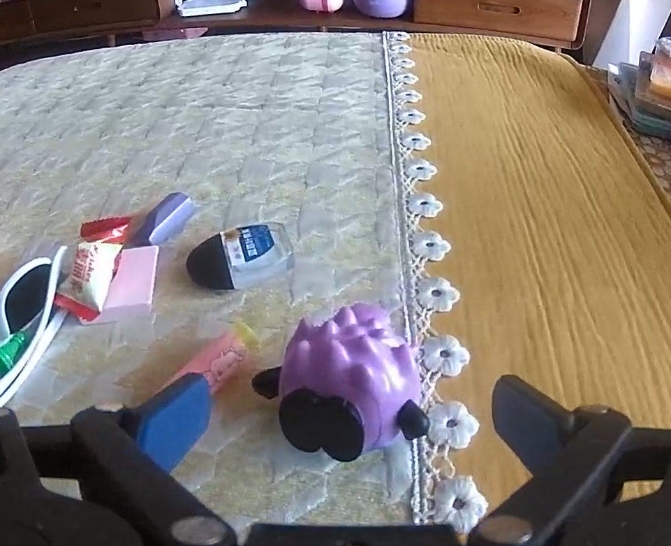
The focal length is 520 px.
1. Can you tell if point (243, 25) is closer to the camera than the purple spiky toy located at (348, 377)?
no
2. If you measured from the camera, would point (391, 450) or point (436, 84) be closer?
point (391, 450)
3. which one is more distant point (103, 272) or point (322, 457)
point (103, 272)
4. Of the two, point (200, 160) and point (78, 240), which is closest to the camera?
point (78, 240)
